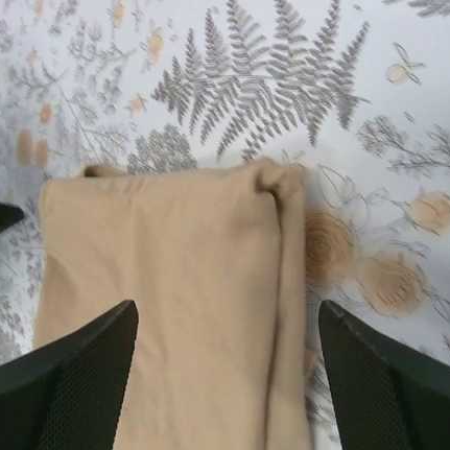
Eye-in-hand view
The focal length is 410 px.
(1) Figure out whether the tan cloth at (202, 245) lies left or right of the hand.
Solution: That's left.
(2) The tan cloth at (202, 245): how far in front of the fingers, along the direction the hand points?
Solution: The tan cloth at (202, 245) is 6.7 cm ahead.
